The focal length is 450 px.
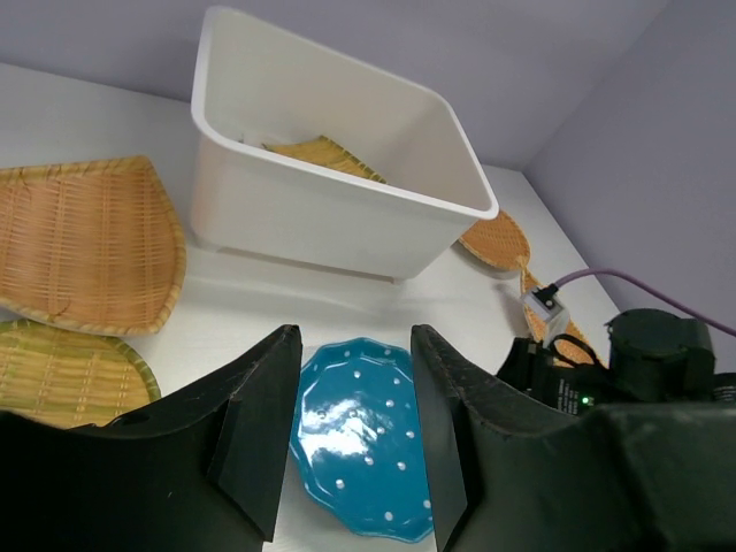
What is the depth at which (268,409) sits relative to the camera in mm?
105

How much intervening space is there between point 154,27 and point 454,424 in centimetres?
67.4

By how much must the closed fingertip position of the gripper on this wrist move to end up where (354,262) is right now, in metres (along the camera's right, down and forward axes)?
(-0.014, -0.040, 0.391)

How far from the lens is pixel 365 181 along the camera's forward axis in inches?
16.79

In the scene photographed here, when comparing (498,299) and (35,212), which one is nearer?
(35,212)

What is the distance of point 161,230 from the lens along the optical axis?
465 millimetres

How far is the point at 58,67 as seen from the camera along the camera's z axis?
0.572 metres

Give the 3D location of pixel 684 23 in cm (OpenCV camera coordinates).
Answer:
(55.0, -45.4, 78.2)

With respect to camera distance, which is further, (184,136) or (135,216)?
(184,136)

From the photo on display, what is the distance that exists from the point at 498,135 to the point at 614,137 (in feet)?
0.736

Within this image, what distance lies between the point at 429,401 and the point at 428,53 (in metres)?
0.752

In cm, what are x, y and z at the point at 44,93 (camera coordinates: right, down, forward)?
(-39.5, -22.8, 53.7)

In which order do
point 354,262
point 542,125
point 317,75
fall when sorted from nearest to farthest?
point 354,262, point 317,75, point 542,125

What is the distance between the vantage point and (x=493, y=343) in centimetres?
63.0

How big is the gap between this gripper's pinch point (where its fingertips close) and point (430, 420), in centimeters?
5.2

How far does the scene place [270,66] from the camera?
566 millimetres

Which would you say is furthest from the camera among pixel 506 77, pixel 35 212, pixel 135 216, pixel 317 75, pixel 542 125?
pixel 542 125

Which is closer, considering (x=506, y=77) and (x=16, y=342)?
(x=16, y=342)

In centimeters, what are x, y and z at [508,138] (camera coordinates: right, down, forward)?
(29.8, -31.1, 96.9)

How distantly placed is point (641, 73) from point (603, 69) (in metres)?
0.073

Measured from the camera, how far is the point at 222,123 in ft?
1.954

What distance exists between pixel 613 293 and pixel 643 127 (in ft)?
1.049

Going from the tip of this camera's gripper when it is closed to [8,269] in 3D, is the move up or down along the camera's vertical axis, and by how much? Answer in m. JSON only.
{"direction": "up", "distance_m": 0.027}

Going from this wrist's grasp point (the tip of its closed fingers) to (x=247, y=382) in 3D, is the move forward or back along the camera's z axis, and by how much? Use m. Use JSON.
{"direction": "back", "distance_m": 0.056}

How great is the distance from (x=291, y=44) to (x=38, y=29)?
299 millimetres

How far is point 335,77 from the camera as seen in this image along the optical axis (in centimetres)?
60.0

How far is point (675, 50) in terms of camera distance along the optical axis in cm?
79.4
